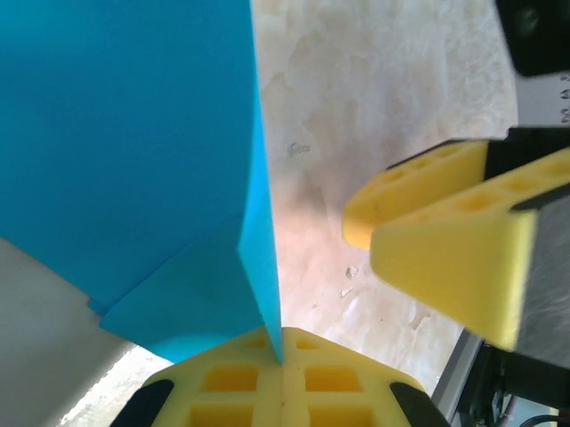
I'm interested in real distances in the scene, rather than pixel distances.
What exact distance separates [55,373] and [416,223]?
0.098 metres

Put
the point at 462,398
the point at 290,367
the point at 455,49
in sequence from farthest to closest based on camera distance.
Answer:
the point at 462,398, the point at 455,49, the point at 290,367

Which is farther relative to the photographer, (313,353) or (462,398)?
(462,398)

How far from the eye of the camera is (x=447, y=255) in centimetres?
8.1

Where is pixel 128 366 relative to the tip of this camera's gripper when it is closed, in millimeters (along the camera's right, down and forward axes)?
(-44, 9, 6)

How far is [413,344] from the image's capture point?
0.237m

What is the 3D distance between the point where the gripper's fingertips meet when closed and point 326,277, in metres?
0.075

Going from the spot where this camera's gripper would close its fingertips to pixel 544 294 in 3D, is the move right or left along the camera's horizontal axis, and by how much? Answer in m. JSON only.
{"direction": "right", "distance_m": 0.054}

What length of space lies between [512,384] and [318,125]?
348 millimetres

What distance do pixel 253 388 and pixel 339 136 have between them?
129mm

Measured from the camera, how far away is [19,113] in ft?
0.271

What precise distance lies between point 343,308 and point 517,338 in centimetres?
10.6

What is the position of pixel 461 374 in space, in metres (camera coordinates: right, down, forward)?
(0.164, 0.141, 0.311)

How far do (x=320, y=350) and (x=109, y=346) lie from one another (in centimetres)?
5.9

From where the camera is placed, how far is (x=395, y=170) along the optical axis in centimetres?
13.7

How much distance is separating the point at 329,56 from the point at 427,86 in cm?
11.7

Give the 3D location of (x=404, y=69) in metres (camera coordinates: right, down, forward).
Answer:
(0.079, -0.093, 0.220)

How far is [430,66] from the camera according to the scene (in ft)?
0.818

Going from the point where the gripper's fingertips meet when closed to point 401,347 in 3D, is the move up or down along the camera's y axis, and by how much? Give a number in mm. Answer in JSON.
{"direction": "down", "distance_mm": 50}

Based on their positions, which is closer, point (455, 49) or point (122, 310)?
point (122, 310)

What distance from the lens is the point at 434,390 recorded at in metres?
0.266

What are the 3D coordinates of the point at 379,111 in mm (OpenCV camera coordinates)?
(57, -60, 199)

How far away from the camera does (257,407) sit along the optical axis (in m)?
0.056

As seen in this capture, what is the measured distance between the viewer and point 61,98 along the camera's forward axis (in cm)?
9.1

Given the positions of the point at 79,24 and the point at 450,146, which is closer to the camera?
the point at 79,24

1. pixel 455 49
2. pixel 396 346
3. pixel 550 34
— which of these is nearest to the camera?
pixel 550 34

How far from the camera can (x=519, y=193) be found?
80 mm
